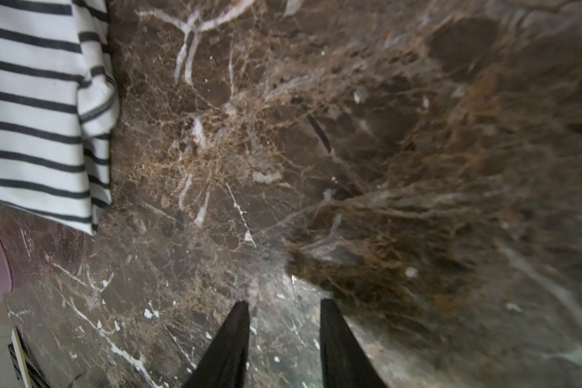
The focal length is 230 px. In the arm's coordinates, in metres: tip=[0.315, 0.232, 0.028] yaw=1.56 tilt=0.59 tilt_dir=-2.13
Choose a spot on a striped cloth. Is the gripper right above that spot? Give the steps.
Striped cloth: at (38, 104)
Going straight down, the gripper lands at: (299, 290)
Offset right in the image ≈ -0.168 m
Offset up in the image ≈ 0.088 m
Image right, in the arm's axes = (cos(yaw), sin(yaw)) = (cos(1.56), sin(1.56)) = (0.011, 1.000)
Image up, in the arm's axes = (-sin(yaw), cos(yaw)) = (-1.000, 0.011)
Move = offset right × image right + offset up × image up = -0.168 × (0.011, 1.000) + 0.088 × (-1.000, 0.011) = (-0.090, -0.167) m
Goal = tip + move = (0.315, 0.232) + (-0.090, -0.167) = (0.225, 0.065) m
Distance to move = √((-0.090)² + (-0.167)²) = 0.190 m
Lined up (within 0.02 m)? 0.190 ≥ 0.02, so no
